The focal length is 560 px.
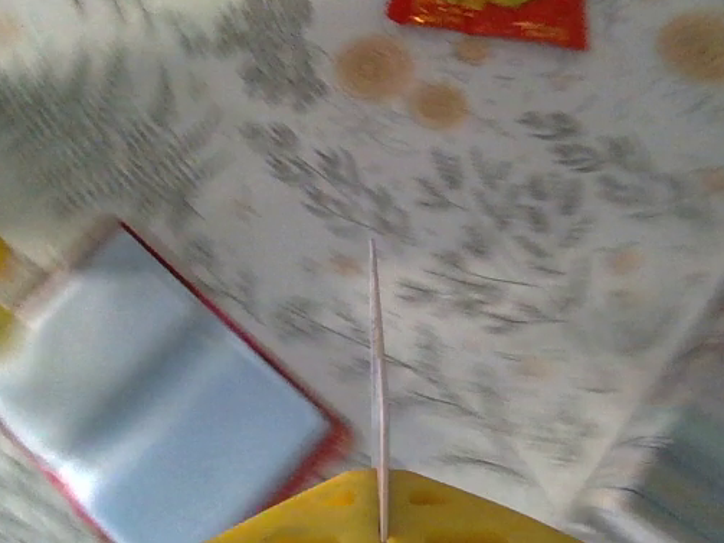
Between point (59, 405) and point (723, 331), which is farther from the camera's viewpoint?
point (59, 405)

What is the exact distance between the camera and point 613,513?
180 millimetres

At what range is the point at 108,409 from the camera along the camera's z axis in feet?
0.814

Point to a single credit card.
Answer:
(374,375)

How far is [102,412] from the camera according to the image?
0.815 ft

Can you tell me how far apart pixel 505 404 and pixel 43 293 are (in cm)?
22.6

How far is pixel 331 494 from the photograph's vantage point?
0.080 metres

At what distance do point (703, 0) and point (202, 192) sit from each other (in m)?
0.285

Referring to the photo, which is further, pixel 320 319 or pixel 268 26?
pixel 268 26

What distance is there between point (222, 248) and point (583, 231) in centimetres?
17.4

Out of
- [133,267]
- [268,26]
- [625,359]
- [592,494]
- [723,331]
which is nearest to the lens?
[723,331]

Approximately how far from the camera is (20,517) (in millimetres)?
246

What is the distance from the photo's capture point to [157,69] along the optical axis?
1.017ft

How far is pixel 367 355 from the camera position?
256 millimetres

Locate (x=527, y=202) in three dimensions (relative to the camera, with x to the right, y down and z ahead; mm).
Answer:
(80, -33, 272)

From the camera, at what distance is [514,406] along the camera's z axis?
244 millimetres

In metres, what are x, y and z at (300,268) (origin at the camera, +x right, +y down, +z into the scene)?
(-0.029, -0.001, 0.271)

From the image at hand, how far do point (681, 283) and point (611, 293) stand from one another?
3.3 centimetres
